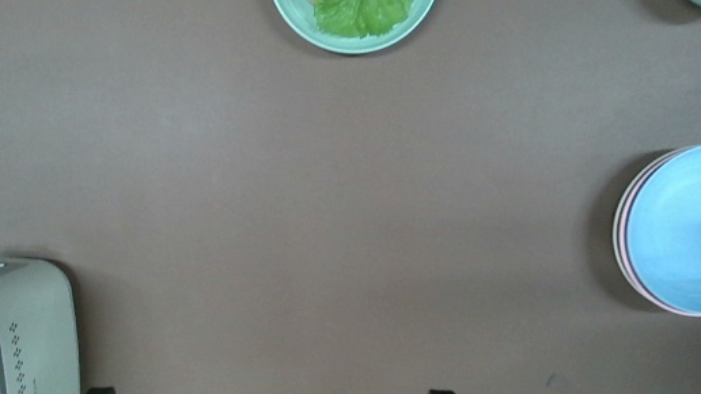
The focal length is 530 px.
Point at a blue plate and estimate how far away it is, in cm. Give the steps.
Pixel: (682, 213)
Edge pixels: (680, 154), (680, 310)
Size in pixels = 310 - 154 = 156 px
Real size ~ 18.4 cm
Distance = focal length * real size / size in pixels = 530 * 18.4 / 156 = 62.5 cm
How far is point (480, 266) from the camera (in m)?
0.645
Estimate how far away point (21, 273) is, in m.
0.583
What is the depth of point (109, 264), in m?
0.650
